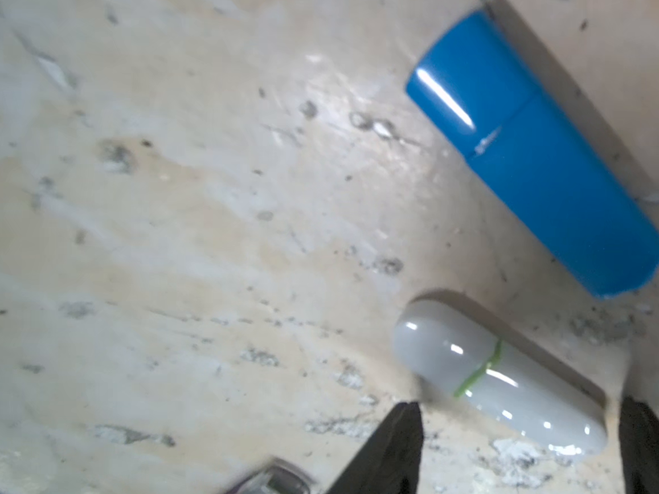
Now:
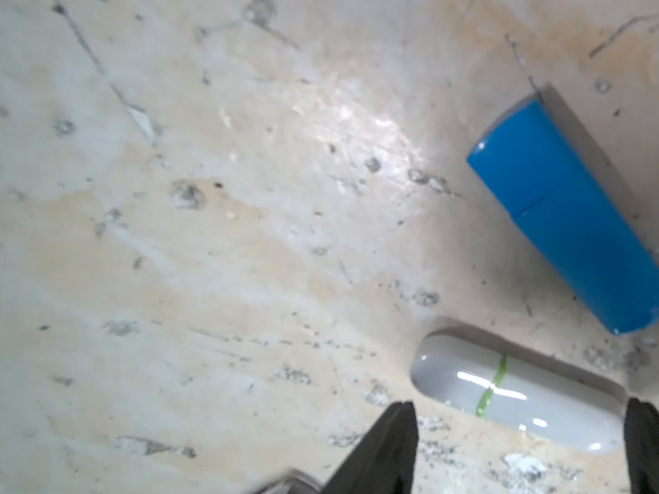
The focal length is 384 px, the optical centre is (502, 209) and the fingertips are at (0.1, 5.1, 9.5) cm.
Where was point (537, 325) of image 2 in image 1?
[514, 292]
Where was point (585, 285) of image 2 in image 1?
[562, 242]
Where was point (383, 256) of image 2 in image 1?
[334, 218]
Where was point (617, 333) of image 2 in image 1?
[605, 299]
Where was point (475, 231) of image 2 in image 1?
[433, 183]
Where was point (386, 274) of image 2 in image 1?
[341, 240]
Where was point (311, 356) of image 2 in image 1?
[274, 335]
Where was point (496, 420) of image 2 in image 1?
[481, 403]
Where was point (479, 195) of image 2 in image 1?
[432, 139]
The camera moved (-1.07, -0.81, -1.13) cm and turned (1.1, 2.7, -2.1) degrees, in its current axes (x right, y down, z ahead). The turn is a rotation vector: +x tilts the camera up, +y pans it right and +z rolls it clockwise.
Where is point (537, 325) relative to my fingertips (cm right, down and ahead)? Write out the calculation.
Same point in image 1: (514, 292)
Lens distortion: small
With the camera's turn undone = (514, 292) rotated by (-1.1, -2.7, 2.1) degrees = (493, 300)
Shift in x = 493 - 537 = -44 px
Pixels from centre = 493 - 502 = -9 px
Depth = (focal length · move right - pixels from centre · move ahead) / shift = (384 · (-1.07) - (-9) · (-1.13)) / (-44) = (-410.88 - 10.17) / (-44) = -421.05 / (-44) = 9.6 cm
Right of the camera ≈ 0.9 cm
Down from the camera ≈ 2.7 cm
From the fingertips = (right, down, depth) - fingertips = (0.9, 2.7, 9.6) - (0.1, 5.1, 9.5) = (0.8, -2.4, 0.1) cm
If I closed now, would that point be between the fingertips? no
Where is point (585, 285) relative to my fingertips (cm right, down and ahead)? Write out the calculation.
Same point in image 1: (562, 242)
Lens distortion: small
With the camera's turn undone = (562, 242) rotated by (-1.1, -2.7, 2.1) degrees = (542, 251)
Shift in x = 542 - 585 = -43 px
Pixels from centre = 542 - 502 = 40 px
Depth = (focal length · move right - pixels from centre · move ahead) / shift = (384 · (-1.07) - 40 · (-1.13)) / (-43) = (-410.88 - (-45.2)) / (-43) = -365.68 / (-43) = 8.5 cm
Right of the camera = (x - centre x) · depth / focal length = (585 - 502) · 8.5 / 384 = 1.8 cm
Down from the camera = (y - centre y) · depth / focal length = (285 - 209) · 8.5 / 384 = 1.7 cm
From the fingertips = (right, down, depth) - fingertips = (1.8, 1.7, 8.5) - (0.1, 5.1, 9.5) = (1.7, -3.4, -1.0) cm
If I closed now, would that point be between the fingertips? no
